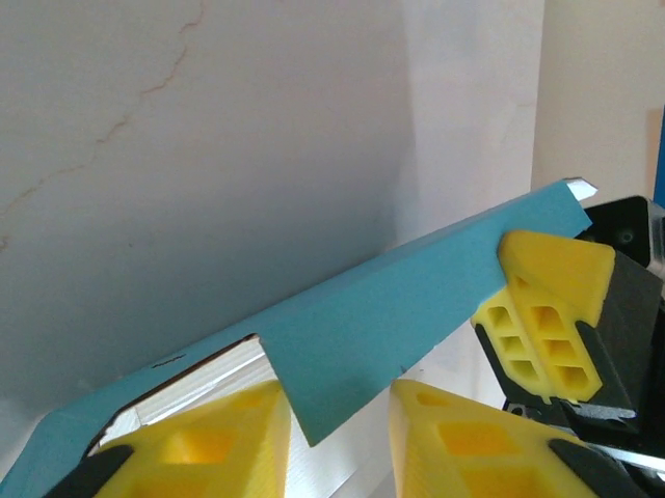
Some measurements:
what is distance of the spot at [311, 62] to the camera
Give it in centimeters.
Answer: 24.0
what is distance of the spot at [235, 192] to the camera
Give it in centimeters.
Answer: 21.1
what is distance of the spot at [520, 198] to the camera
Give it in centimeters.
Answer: 17.5
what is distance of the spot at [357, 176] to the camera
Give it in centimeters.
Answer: 28.0
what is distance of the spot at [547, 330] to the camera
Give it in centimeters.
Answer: 14.6
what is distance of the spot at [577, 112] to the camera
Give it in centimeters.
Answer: 54.7
